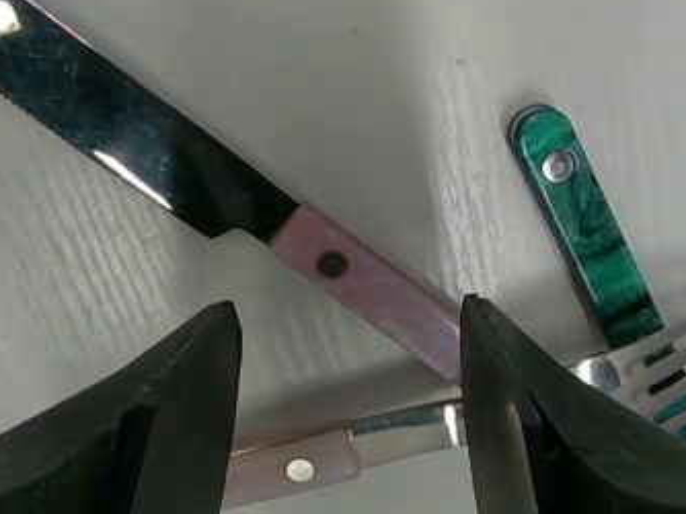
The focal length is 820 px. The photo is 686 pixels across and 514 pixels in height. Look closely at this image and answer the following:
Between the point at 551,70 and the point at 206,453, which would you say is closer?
the point at 206,453

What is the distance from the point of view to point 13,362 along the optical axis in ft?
0.568

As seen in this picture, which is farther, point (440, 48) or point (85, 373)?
point (85, 373)

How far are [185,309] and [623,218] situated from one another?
9.3 centimetres

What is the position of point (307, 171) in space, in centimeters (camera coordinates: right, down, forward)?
(-0.7, -1.7, 16.0)

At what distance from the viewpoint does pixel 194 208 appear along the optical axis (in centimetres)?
15.9

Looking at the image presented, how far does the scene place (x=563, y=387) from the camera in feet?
0.326

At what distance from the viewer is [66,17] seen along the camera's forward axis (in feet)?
0.481

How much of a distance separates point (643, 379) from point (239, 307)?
86 millimetres

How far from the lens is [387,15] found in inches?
5.88

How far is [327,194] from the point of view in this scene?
16.2cm

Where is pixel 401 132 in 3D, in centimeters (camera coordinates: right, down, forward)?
(1.2, -2.4, 15.8)

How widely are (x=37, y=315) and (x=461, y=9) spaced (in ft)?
0.343

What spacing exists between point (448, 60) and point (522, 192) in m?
0.031

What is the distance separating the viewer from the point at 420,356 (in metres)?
0.176

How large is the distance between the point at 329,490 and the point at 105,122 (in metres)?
0.096

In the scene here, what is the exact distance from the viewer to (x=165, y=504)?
10.0 cm

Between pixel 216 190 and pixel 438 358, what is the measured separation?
0.060m

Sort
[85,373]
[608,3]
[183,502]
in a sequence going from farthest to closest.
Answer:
[85,373] → [608,3] → [183,502]

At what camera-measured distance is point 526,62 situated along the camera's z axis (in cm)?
15.4

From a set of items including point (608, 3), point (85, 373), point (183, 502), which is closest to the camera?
point (183, 502)

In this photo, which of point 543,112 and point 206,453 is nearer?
point 206,453

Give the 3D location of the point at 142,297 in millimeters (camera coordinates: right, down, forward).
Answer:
(-41, 8, 169)
